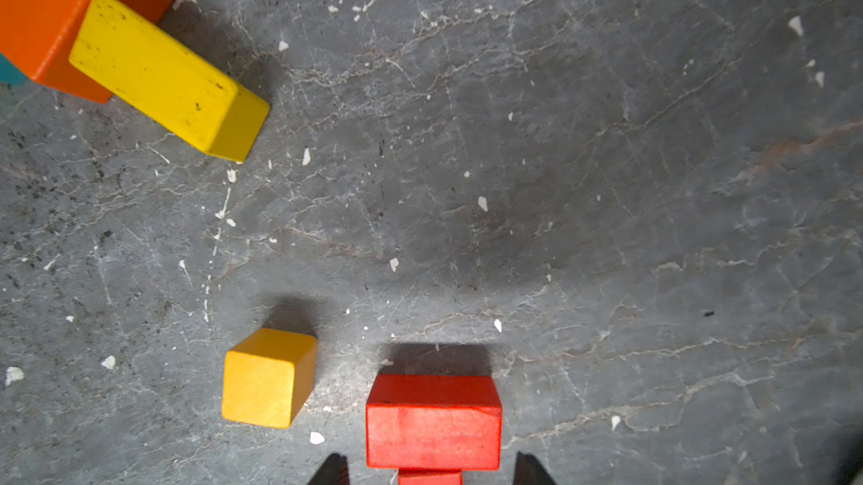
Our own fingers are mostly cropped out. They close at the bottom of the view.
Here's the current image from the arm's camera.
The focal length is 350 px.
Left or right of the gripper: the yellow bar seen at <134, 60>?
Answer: left
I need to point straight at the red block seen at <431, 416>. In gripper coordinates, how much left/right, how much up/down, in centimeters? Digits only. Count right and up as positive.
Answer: -0.5, -3.2
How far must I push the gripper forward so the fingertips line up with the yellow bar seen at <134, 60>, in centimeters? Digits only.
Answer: 8.3
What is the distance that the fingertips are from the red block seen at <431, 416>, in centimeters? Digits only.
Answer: 5.7
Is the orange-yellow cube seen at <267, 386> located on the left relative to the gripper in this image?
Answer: Yes.
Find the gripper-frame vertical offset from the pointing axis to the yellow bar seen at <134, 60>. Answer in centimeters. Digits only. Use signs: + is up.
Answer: 9.7
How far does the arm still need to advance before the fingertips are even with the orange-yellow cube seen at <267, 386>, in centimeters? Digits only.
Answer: 4.8
